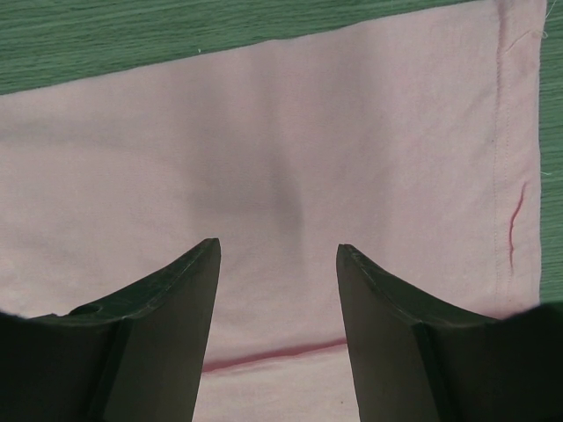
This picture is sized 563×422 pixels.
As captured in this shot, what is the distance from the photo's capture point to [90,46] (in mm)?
192

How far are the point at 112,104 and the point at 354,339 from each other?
0.593 ft

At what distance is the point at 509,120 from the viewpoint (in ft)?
0.653

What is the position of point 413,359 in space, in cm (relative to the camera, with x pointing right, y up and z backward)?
(2.4, -2.8, -6.3)

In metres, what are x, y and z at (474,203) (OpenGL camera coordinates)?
(0.116, 0.004, -0.207)

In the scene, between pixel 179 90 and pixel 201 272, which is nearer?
pixel 201 272

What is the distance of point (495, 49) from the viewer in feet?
0.631

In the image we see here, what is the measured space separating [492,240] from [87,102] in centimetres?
25.6

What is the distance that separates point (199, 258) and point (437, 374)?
0.082 m

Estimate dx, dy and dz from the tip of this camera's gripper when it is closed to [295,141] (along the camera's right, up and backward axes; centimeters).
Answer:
(1.0, 5.8, -5.2)

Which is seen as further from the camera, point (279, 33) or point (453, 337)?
point (279, 33)

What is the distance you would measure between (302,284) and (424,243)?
0.261ft

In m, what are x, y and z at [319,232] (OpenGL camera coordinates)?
(0.022, -0.013, -0.210)

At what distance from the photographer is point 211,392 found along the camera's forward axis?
8.98 inches

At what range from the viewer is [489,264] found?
214mm

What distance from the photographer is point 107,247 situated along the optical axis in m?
0.211

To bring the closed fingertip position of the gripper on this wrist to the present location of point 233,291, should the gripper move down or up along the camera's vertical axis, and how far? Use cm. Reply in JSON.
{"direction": "down", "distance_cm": 3.3}

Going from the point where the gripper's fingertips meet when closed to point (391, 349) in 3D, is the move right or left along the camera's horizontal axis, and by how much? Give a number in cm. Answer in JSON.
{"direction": "right", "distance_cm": 2.7}

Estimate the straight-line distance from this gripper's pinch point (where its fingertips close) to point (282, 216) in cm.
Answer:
6.1

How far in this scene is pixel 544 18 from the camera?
190 mm

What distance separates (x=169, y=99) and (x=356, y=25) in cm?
11.3

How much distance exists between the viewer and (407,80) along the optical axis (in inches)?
7.69

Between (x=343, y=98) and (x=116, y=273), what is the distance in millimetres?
174

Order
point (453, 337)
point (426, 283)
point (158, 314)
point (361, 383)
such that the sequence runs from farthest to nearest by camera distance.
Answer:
point (426, 283), point (361, 383), point (158, 314), point (453, 337)

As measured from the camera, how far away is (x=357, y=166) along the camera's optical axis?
0.668 ft

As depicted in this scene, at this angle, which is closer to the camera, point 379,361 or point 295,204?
point 379,361

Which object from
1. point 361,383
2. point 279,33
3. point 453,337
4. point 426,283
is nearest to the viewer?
point 453,337
